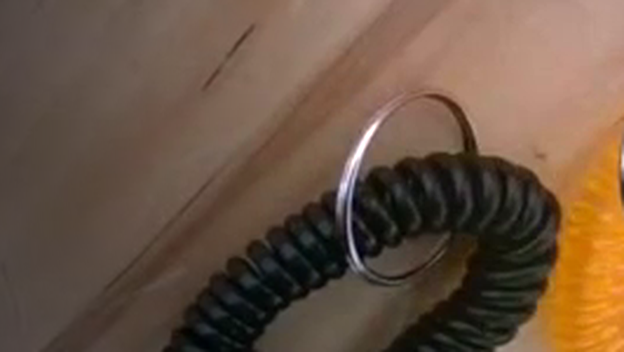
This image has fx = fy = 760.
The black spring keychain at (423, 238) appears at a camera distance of 10.6 cm.
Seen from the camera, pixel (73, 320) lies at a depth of 10.1 cm.
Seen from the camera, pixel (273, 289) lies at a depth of 9.9 cm.
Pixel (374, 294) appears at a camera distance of 10.8 cm.
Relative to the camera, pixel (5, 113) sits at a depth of 9.0 cm.
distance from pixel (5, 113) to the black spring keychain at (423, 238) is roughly 5.7 cm
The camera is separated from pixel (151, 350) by 10.4 cm.
